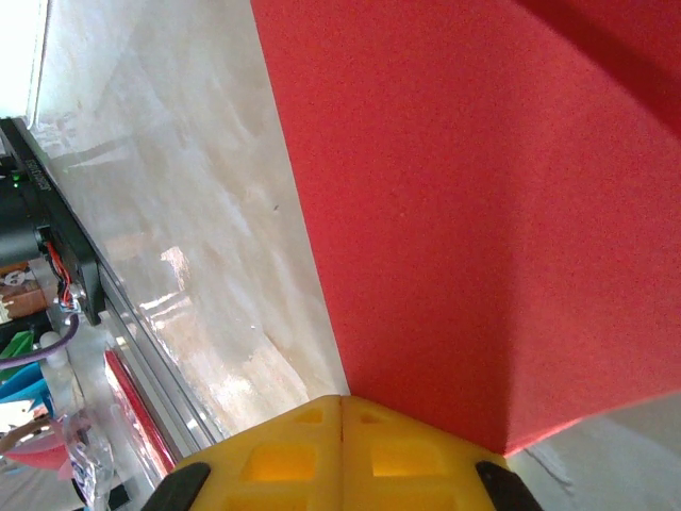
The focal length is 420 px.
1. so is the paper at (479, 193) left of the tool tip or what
no
